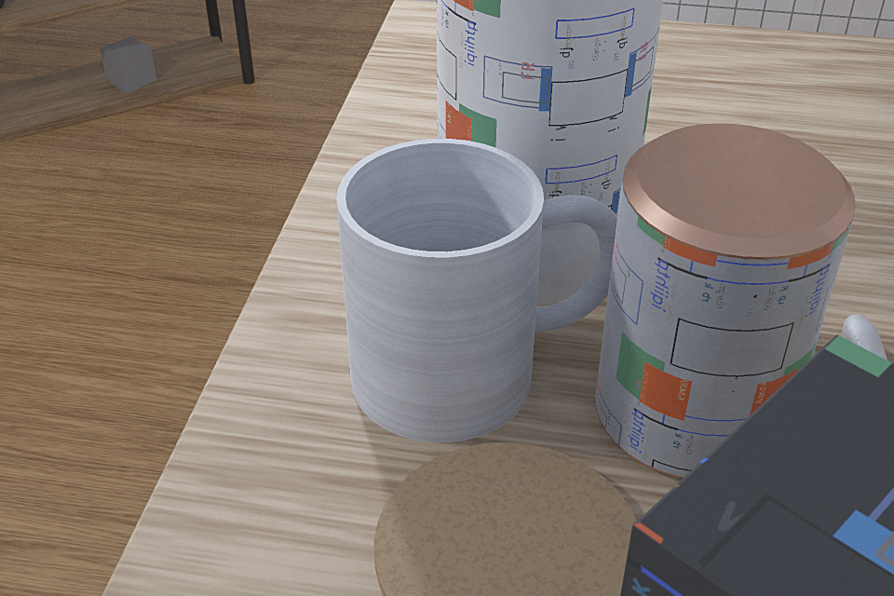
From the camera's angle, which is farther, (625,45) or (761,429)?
(625,45)

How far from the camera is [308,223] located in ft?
1.711

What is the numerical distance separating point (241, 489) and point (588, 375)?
0.143 meters

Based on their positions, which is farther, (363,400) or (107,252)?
(107,252)

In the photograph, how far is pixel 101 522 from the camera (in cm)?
117.4

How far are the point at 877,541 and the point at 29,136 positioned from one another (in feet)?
5.835

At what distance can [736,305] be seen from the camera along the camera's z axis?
34.2 centimetres

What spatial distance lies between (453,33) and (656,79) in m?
0.242

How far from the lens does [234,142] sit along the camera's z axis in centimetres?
175.1

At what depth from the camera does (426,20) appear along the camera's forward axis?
68.3cm

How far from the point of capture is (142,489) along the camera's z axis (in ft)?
3.969

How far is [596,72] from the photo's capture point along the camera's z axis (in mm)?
406

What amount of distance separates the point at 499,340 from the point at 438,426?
0.143 feet

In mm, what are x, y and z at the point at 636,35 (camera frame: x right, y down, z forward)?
(70, -97, 407)

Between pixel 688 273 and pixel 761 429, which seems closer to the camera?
pixel 761 429

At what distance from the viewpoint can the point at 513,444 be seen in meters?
0.409

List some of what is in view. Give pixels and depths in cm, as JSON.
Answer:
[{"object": "can", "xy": [714, 285], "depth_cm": 33.9}]

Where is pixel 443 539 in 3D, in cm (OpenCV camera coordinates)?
(-0.1, 8.2, 37.5)
